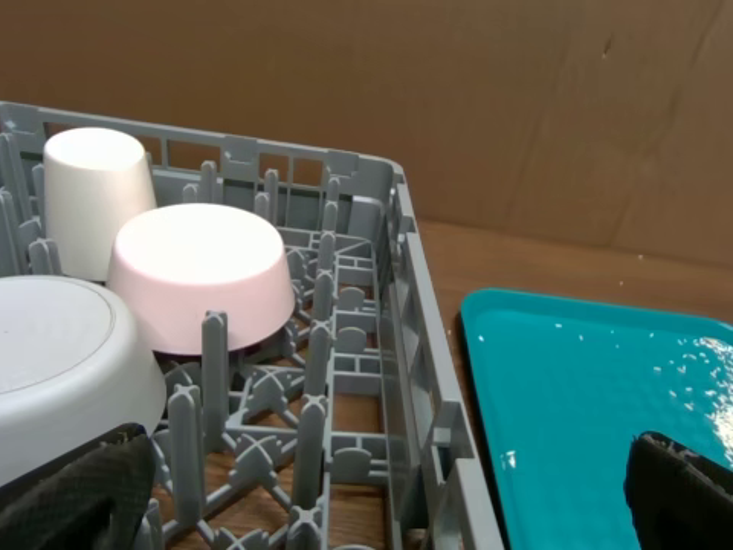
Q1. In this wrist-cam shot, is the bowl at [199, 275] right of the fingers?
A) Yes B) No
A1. B

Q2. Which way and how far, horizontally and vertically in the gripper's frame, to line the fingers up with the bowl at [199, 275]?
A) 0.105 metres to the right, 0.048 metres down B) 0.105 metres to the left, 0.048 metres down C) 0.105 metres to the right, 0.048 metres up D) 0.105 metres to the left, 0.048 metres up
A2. B

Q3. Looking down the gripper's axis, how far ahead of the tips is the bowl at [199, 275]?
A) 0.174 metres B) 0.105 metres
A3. A

